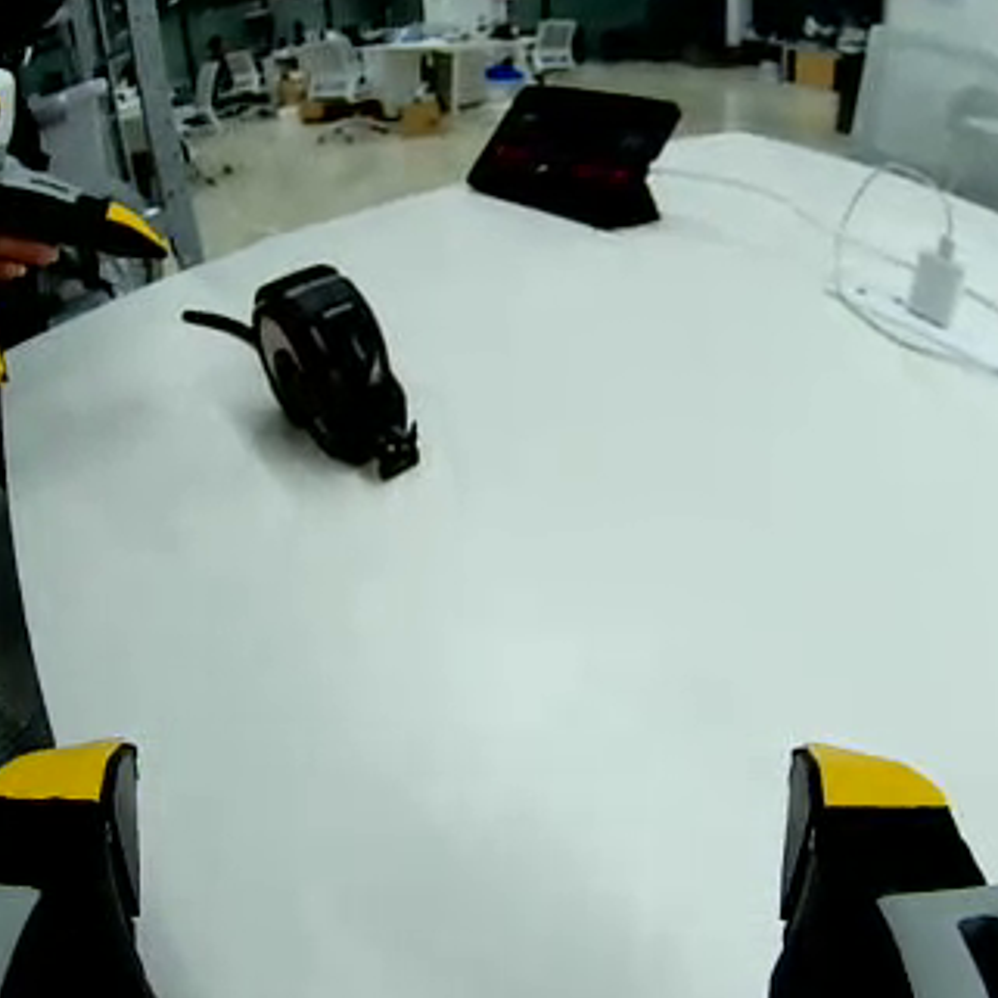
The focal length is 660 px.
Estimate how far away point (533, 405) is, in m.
0.343
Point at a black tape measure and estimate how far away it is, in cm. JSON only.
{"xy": [318, 337], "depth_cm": 30.1}
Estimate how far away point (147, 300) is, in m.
0.530
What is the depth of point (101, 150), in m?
1.037
